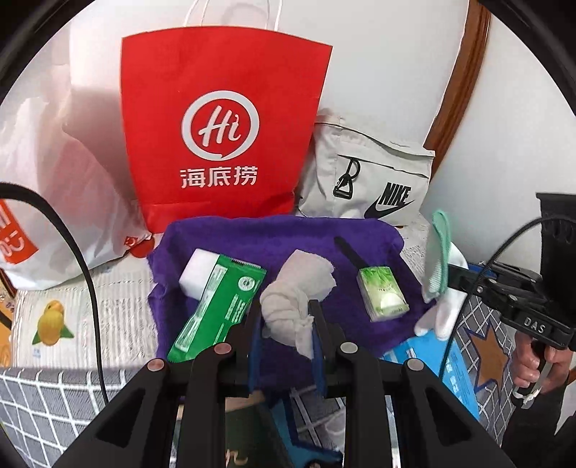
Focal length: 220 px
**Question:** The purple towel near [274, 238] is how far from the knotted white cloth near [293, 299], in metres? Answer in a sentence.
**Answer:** Going straight from the knotted white cloth near [293, 299] to the purple towel near [274, 238] covers 0.207m.

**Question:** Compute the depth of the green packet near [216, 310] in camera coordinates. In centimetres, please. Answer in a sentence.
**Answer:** Along the camera's viewing axis, the green packet near [216, 310] is 19.8cm out.

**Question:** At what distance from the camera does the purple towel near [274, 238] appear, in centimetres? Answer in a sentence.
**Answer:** Measured from the camera, the purple towel near [274, 238] is 31.5cm away.

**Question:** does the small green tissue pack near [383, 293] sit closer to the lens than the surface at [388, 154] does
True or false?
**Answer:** true

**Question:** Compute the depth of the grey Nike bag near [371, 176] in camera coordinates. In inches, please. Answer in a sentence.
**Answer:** The estimated depth of the grey Nike bag near [371, 176] from the camera is 12.8in.

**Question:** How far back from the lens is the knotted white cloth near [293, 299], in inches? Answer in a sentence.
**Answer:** In this image, the depth of the knotted white cloth near [293, 299] is roughly 4.4in.

